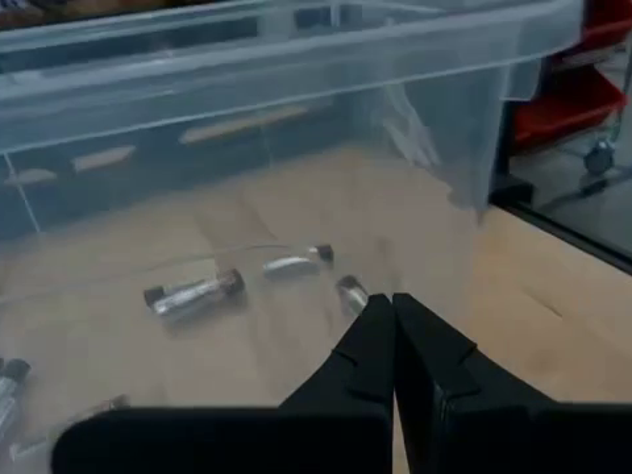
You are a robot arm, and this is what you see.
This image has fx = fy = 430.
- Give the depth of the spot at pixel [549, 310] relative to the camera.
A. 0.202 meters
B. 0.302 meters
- A.
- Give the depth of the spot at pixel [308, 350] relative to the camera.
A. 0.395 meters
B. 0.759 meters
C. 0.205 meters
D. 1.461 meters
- C.
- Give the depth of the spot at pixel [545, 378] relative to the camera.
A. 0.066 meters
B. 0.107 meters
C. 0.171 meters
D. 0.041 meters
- C.
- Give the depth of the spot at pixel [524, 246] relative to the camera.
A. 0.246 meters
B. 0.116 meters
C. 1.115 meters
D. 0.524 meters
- A.
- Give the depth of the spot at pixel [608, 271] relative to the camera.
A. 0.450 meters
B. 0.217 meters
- B.
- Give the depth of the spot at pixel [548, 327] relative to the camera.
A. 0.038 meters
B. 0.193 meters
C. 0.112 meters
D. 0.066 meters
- B.
